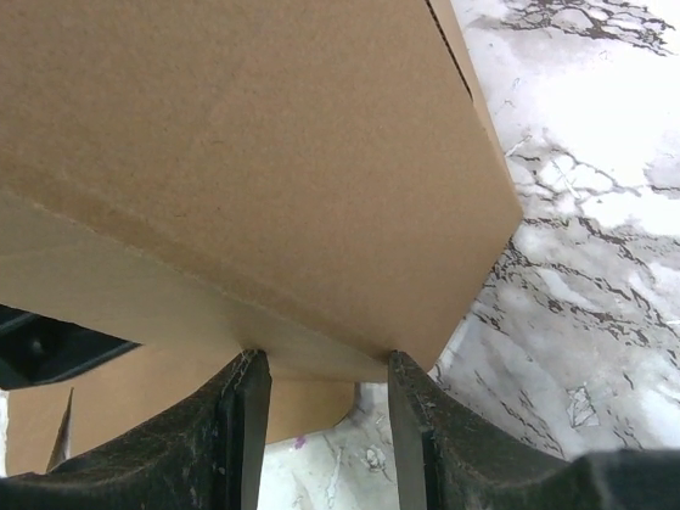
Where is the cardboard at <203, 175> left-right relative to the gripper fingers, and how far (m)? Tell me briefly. 0.017 m to the left, roughly.
